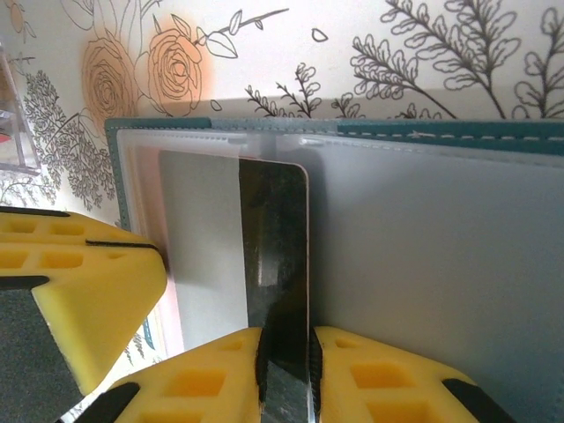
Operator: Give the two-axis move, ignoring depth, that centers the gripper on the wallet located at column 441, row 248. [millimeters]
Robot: right by 30mm; up by 36mm
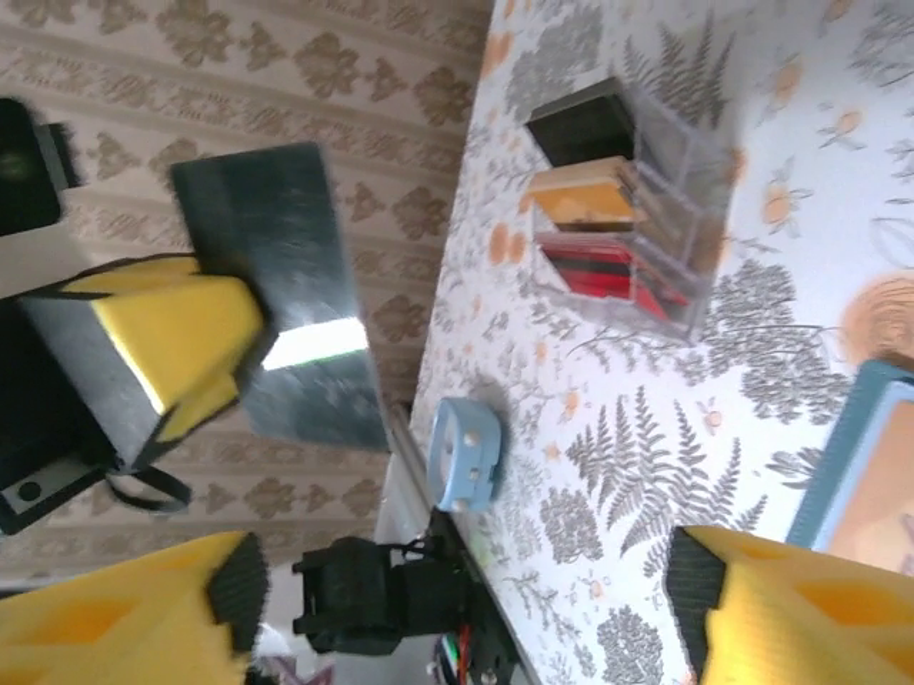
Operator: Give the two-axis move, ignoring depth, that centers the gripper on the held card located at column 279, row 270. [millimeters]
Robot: left by 49mm; up by 27mm
